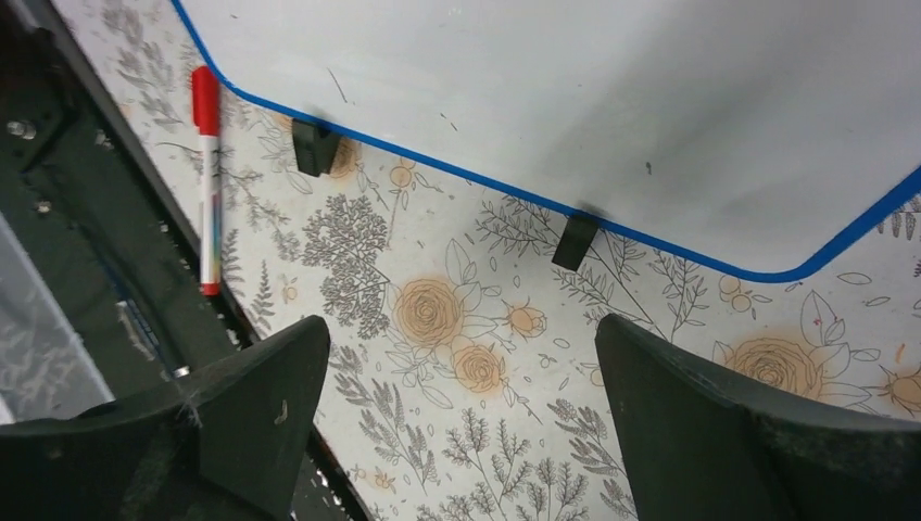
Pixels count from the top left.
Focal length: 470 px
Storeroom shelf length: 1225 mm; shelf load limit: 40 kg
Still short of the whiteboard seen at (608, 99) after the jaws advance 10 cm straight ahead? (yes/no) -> No.
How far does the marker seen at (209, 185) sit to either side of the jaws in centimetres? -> left: 15.9
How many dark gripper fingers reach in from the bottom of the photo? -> Two fingers
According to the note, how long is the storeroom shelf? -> The storeroom shelf is 1225 mm long.
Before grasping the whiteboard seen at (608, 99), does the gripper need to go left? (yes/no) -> No.
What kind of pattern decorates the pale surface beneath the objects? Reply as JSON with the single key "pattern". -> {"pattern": "floral"}
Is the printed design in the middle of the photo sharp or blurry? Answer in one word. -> Sharp
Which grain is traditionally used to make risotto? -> Short-grain rice, such as arborio
